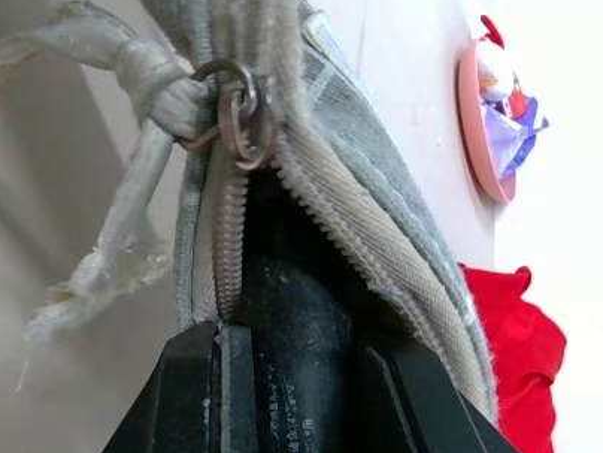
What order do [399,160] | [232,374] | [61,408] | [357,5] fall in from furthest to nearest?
[357,5], [61,408], [399,160], [232,374]

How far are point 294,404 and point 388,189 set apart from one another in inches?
1.34

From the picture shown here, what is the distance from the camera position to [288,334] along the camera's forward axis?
3.23 inches

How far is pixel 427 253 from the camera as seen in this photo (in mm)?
88

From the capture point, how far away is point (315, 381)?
0.257 ft

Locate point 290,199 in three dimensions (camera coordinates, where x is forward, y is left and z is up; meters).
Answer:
(0.088, 0.002, 0.004)

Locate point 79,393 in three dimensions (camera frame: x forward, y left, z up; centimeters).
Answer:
(16.0, 6.4, -4.8)

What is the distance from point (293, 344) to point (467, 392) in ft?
0.098

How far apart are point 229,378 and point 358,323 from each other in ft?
0.077

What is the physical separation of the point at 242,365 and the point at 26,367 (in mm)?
100

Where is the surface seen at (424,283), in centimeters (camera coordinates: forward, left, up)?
(8.6, -1.7, -0.8)

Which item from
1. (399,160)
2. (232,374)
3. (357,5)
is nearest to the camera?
(232,374)

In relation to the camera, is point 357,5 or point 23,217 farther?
point 357,5

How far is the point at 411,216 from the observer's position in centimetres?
8.9

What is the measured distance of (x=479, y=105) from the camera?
0.601m

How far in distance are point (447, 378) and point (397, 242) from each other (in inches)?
0.79

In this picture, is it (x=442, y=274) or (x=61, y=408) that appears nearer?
(x=442, y=274)

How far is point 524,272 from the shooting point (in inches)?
20.54

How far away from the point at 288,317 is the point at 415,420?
0.024 metres

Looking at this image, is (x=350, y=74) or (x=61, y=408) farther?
(x=61, y=408)

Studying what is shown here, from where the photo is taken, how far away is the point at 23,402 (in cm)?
14.4

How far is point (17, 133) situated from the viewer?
0.164 m

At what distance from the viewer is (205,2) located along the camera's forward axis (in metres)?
0.085
